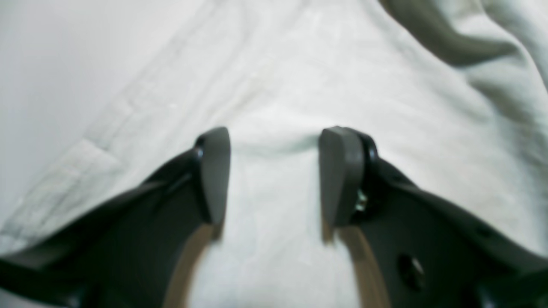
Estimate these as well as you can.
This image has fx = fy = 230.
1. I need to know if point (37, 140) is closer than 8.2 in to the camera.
yes
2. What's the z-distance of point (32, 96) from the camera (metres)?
That's 0.122 m.
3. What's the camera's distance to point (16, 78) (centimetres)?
Its depth is about 12.1 cm.
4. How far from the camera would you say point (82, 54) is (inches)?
Approximately 5.2 in.
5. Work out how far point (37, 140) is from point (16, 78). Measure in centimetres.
Close to 3.6 cm.
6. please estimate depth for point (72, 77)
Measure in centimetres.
Maybe 12.9 cm.
